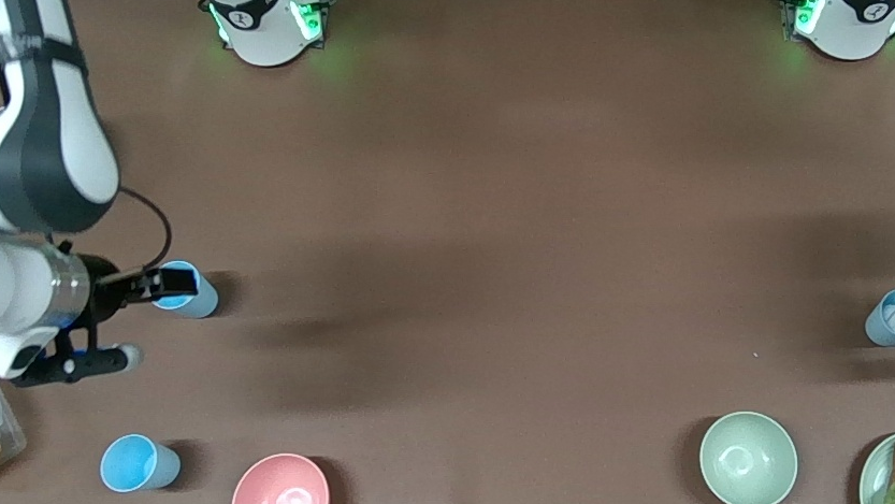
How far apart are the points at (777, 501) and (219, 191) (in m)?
1.008
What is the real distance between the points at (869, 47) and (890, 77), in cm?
6.4
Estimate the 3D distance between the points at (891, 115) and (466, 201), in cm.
73.6
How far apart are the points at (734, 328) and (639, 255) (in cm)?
18.6
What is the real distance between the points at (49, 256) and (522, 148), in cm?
72.6
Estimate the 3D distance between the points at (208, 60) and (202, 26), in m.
0.078
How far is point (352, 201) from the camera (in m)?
1.187
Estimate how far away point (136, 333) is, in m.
1.115
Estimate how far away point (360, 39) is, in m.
1.293
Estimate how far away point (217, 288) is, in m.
1.137
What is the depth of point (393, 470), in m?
1.032
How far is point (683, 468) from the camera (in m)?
1.019
